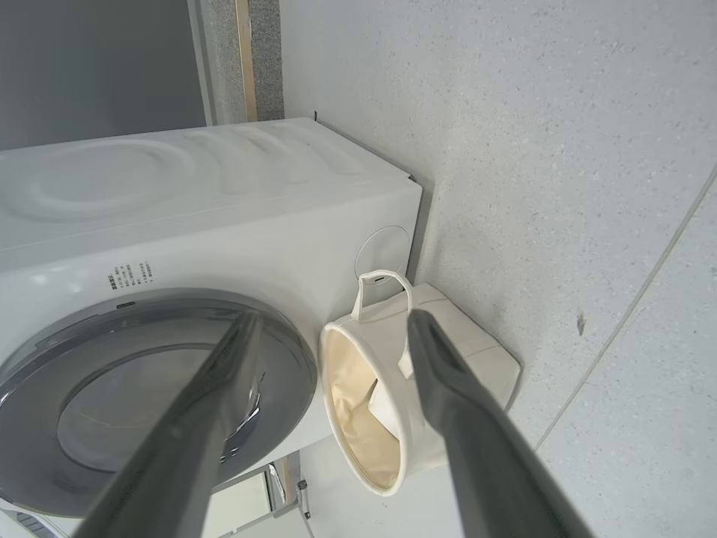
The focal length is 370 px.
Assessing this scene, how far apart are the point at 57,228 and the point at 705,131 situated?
0.70 metres

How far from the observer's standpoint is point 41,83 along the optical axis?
3.059 ft

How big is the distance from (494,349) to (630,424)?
18.1cm

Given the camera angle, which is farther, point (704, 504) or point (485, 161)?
point (485, 161)

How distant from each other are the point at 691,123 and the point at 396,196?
358 mm

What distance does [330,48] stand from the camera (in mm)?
873

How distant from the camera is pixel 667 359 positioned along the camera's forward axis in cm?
38.4

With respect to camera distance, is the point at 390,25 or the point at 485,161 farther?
the point at 390,25

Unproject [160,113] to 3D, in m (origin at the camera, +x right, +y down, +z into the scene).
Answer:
(-0.634, -0.497, 1.122)

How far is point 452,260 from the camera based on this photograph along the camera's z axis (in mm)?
658

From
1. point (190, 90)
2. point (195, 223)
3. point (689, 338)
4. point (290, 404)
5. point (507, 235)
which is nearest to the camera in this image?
point (689, 338)

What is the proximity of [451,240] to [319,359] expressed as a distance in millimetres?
316

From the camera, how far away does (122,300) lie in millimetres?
425

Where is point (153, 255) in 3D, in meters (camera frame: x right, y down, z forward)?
(-0.244, -0.016, 0.420)

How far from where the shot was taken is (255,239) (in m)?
0.47

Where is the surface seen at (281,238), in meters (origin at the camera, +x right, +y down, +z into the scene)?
(-0.102, -0.040, 0.479)

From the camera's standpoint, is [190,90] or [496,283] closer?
[496,283]

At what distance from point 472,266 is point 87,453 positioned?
0.67 meters

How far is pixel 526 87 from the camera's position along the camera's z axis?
18.81 inches

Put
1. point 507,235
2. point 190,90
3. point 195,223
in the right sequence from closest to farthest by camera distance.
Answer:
point 195,223 → point 507,235 → point 190,90

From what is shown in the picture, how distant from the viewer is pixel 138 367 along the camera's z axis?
48.8 cm

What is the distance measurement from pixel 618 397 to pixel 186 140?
0.82 m

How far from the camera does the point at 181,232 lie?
0.45 m
